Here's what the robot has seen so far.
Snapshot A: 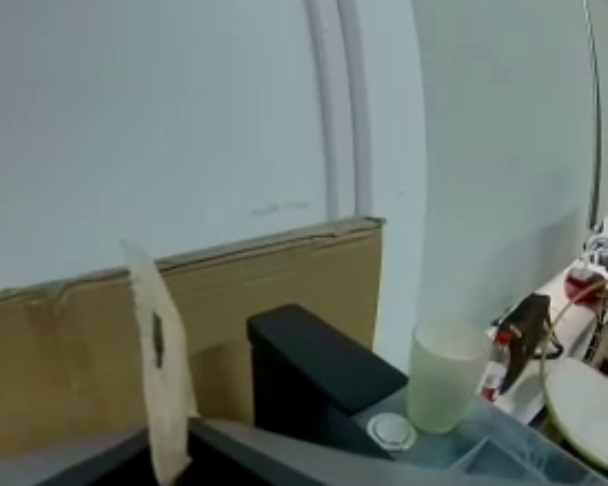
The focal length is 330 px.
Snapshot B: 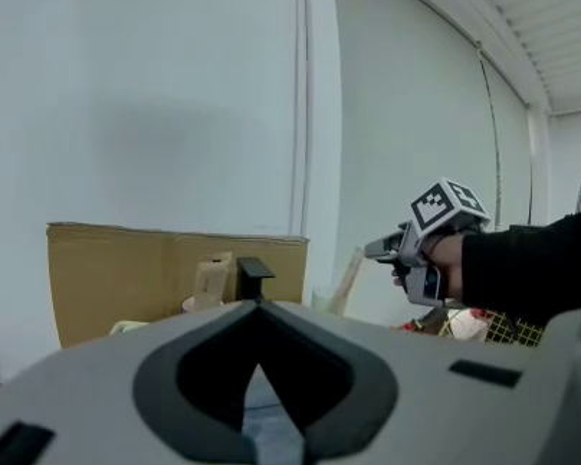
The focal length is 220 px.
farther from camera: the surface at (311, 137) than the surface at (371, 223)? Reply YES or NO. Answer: NO
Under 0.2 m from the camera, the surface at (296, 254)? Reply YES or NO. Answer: NO
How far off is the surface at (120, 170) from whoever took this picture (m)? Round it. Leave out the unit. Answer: 0.37
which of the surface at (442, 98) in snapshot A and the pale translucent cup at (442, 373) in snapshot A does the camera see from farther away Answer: surface at (442, 98) in snapshot A
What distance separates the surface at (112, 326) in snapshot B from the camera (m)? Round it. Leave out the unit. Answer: 0.39
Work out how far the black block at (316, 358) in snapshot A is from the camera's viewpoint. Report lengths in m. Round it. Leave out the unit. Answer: 0.18
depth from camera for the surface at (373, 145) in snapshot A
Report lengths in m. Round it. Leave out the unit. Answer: 0.35
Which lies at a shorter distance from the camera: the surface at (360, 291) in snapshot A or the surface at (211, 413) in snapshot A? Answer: surface at (211, 413) in snapshot A
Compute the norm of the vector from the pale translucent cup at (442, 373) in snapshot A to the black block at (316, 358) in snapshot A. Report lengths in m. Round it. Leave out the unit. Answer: 0.18
